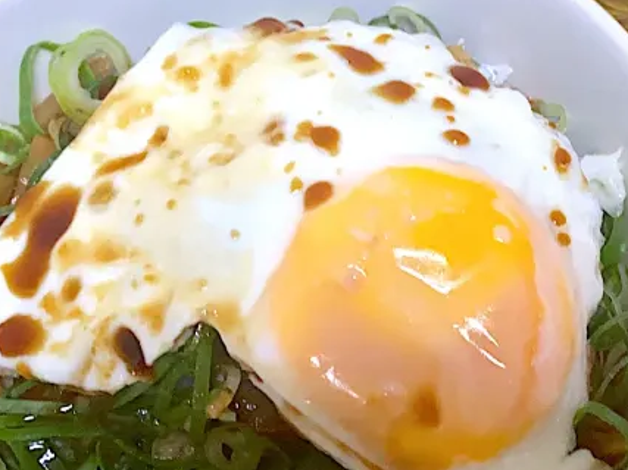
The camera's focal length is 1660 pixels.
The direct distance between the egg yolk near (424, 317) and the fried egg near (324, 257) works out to 1.8cm.
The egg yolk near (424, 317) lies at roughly 25.3cm from the camera.
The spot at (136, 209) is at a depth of 26.0cm.
